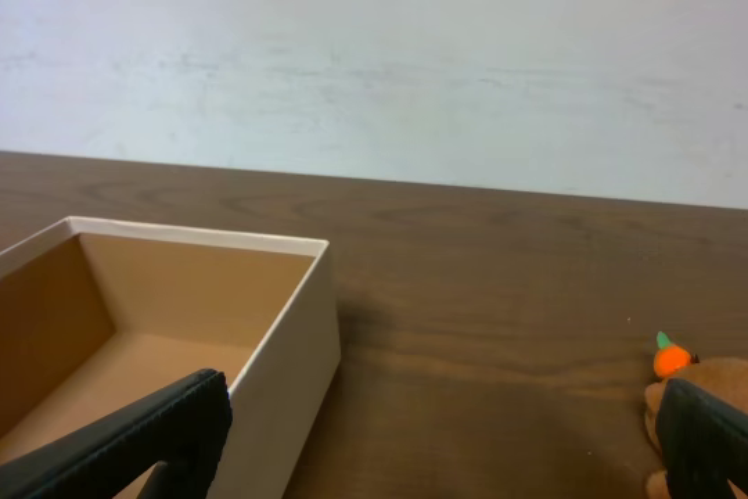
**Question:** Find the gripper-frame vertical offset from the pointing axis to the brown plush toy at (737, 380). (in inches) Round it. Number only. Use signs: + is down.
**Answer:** 4

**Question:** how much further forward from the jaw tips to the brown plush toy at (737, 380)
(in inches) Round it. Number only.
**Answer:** 5

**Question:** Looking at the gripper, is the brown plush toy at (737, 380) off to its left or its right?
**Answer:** right

